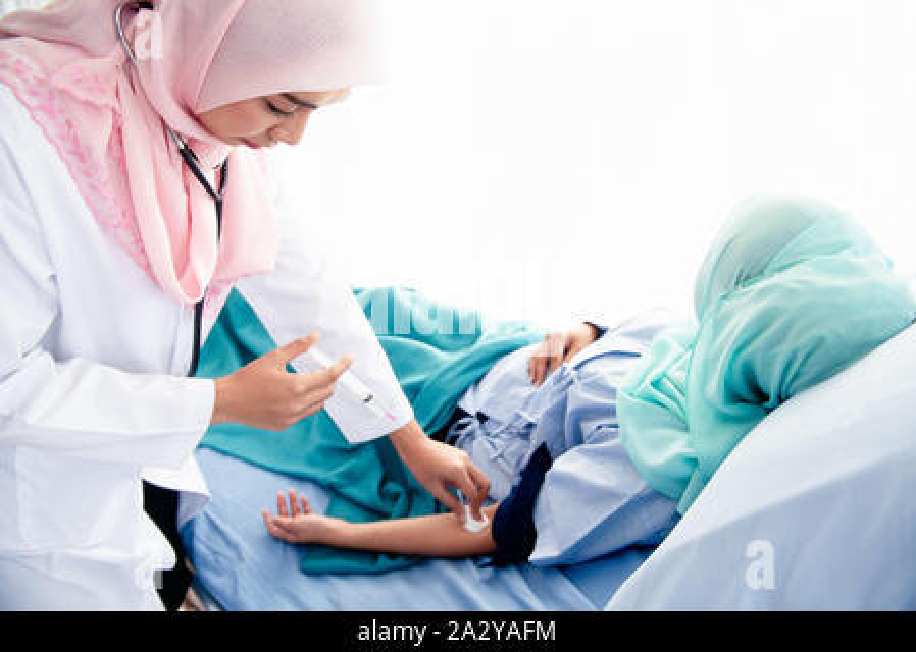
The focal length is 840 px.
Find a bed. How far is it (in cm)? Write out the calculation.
Location: (288, 587)
Endpoints: (182, 534), (606, 600)
Apparent size = √((606 − 182)² + (600 − 534)²) = 429 px
Physical size ≈ 69.8 cm
Distance from the camera = focal length × physical size ÷ apparent size = 840 × 69.8 ÷ 429 = 136.7 cm
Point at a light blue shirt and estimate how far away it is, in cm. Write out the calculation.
Location: (574, 443)
Endpoints: (535, 345), (600, 555)
Apparent size = √((600 − 535)² + (555 − 345)²) = 220 px
Physical size ≈ 38.6 cm
Distance from the camera = focal length × physical size ÷ apparent size = 840 × 38.6 ÷ 220 = 147.4 cm
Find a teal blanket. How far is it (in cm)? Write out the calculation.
Location: (317, 439)
Endpoints: (280, 471), (525, 324)
Apparent size = √((525 − 280)² + (471 − 324)²) = 286 px
Physical size ≈ 57.6 cm
Distance from the camera = focal length × physical size ÷ apparent size = 840 × 57.6 ÷ 286 = 169.2 cm
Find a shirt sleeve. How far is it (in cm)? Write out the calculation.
Location: (335, 329)
Endpoints: (278, 204), (392, 430)
Apparent size = √((392 − 278)² + (430 − 204)²) = 253 px
Physical size ≈ 39.6 cm
Distance from the camera = focal length × physical size ÷ apparent size = 840 × 39.6 ÷ 253 = 131.5 cm
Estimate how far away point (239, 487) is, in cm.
156.2
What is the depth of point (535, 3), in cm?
181.7
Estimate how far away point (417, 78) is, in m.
1.98
